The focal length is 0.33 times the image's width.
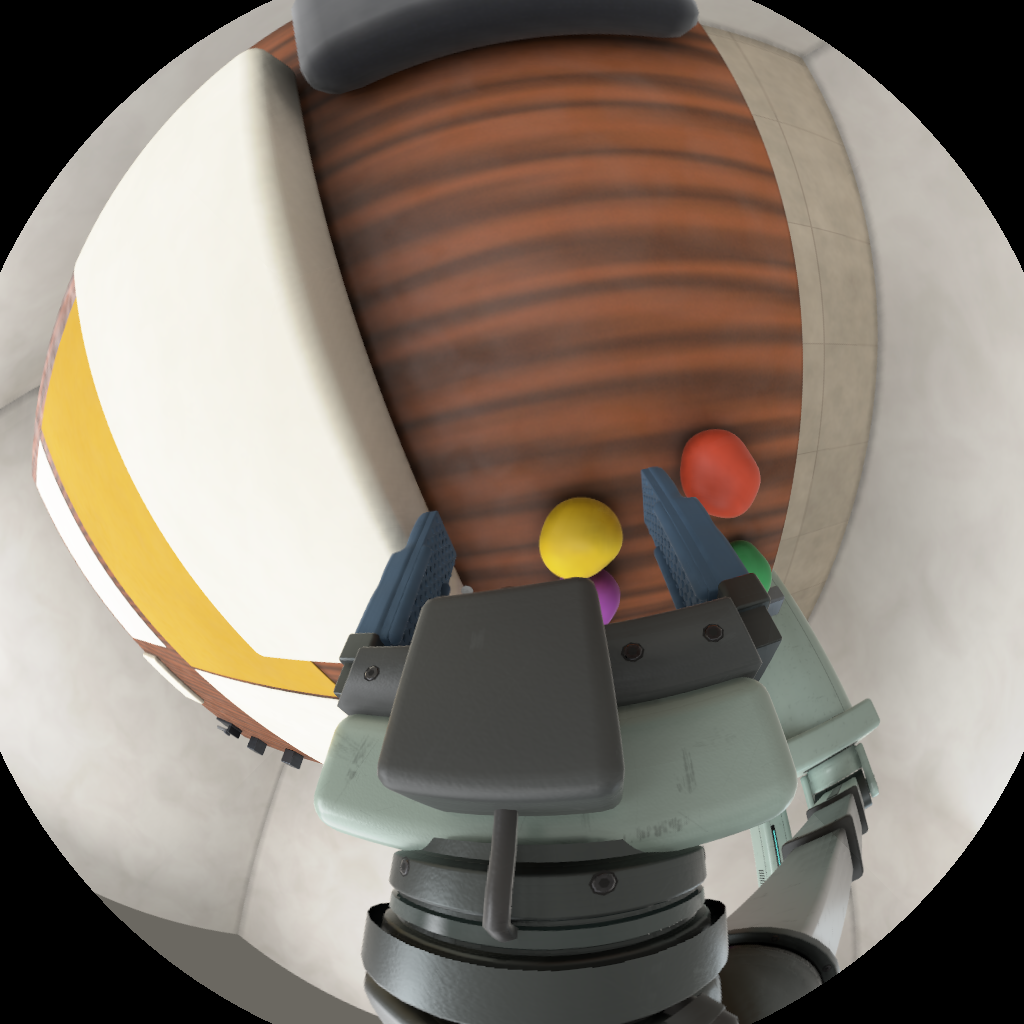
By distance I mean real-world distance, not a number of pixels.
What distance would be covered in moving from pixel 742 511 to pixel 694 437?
0.049 metres

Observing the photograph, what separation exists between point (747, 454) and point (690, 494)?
4.1cm

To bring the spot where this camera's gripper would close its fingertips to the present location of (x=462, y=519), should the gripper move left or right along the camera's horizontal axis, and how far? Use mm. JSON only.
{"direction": "left", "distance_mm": 47}

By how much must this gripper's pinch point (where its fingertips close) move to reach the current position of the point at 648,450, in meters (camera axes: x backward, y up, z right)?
(-0.032, 0.038, 0.067)

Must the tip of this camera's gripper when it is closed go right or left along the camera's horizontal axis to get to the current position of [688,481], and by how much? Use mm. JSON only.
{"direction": "right", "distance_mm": 82}

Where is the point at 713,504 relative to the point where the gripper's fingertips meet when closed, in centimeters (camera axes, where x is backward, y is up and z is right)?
(0.0, 0.5, 9.1)

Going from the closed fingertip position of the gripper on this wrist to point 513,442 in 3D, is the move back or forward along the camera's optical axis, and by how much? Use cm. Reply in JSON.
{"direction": "forward", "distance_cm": 3.5}

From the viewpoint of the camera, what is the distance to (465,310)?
0.502ft

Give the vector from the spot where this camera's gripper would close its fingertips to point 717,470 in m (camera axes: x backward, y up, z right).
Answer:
(0.004, 0.023, 0.092)

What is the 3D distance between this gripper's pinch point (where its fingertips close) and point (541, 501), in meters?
0.056

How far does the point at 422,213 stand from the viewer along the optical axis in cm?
12.3

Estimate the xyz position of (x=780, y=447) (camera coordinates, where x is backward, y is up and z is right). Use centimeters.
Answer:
(-17.9, 4.4, 18.3)

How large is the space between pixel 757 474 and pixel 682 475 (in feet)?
0.144

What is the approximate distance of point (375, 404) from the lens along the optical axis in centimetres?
16.2

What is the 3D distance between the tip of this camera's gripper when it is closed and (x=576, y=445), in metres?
0.057

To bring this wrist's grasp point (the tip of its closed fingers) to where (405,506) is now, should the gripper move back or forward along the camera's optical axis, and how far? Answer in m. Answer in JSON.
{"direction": "forward", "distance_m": 0.022}

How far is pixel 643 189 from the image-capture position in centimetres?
10.9

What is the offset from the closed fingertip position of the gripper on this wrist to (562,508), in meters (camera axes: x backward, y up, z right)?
(-0.031, 0.003, 0.014)

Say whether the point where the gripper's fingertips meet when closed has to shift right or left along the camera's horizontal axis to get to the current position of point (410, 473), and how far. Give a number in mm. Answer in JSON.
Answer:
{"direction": "left", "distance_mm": 74}

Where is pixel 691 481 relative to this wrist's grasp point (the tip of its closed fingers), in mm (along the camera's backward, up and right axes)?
(-8, 18, 83)
